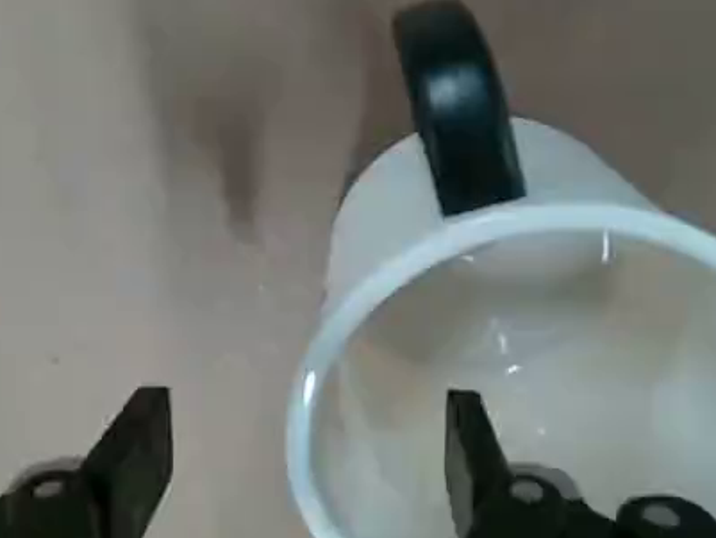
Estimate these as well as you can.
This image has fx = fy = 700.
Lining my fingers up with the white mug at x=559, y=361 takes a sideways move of 7.2 centimetres to the right.
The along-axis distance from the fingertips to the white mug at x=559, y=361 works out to 5.5 centimetres.
